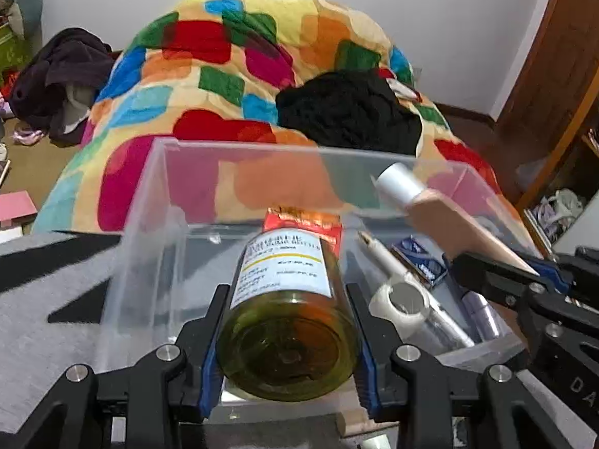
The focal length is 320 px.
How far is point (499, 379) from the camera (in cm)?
5.8
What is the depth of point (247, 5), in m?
0.68
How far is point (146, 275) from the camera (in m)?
0.15
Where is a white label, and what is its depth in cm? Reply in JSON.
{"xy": [285, 258], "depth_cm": 9.4}
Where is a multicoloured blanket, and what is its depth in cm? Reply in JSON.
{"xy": [205, 73], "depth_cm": 58.1}
